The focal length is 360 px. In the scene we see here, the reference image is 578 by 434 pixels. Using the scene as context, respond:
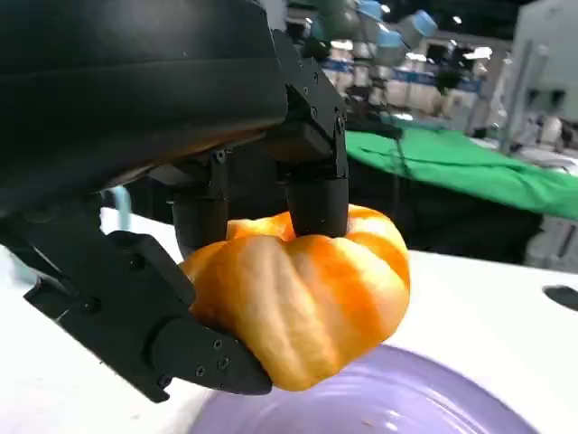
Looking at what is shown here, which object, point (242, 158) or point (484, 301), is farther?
point (242, 158)

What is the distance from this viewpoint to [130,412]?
0.203m

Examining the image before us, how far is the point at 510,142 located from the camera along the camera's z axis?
115.9cm

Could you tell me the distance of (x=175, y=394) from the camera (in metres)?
0.219

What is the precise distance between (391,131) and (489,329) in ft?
2.224

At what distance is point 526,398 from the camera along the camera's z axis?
0.840 feet

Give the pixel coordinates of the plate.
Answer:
[405,403]

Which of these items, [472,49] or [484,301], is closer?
[484,301]

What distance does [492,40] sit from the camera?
301.7 centimetres

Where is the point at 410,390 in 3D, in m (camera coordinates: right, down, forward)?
(0.078, 0.115, 0.236)

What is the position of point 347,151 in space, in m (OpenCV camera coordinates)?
(0.095, -0.120, 0.636)

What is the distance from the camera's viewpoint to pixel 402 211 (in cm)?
65.5

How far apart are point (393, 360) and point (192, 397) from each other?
0.135m

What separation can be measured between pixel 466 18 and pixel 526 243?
310.7 cm

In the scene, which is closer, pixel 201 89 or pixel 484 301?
pixel 201 89

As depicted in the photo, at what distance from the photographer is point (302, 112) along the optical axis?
11.1cm

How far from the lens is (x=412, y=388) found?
0.237m

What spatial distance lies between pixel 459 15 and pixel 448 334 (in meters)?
3.491
